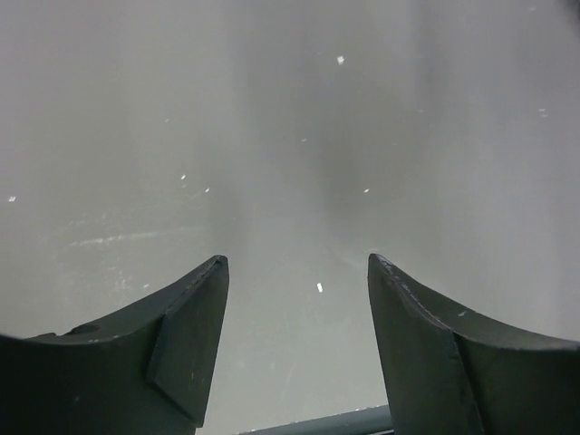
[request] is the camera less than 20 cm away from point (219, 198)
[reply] no
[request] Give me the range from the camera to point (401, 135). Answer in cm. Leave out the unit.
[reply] 29.3
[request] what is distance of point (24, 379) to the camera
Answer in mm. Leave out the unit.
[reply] 45
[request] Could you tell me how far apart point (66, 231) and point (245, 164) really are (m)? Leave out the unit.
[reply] 0.150
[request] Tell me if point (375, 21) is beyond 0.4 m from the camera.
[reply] no
